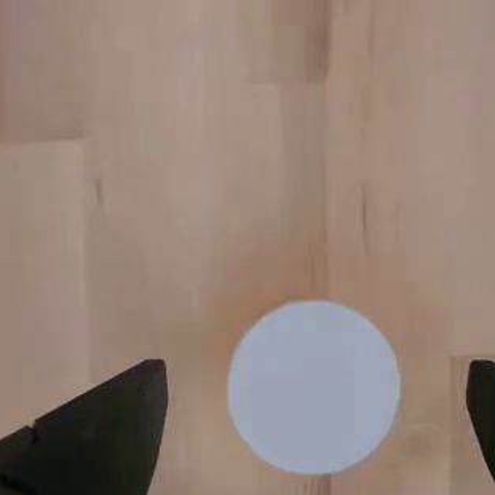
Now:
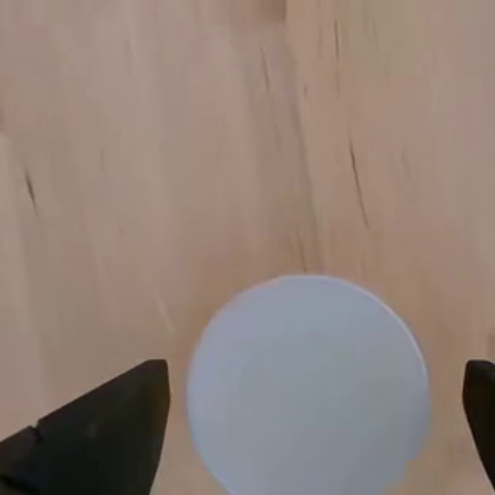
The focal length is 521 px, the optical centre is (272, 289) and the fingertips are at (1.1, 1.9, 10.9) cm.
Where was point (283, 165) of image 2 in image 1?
[306, 195]
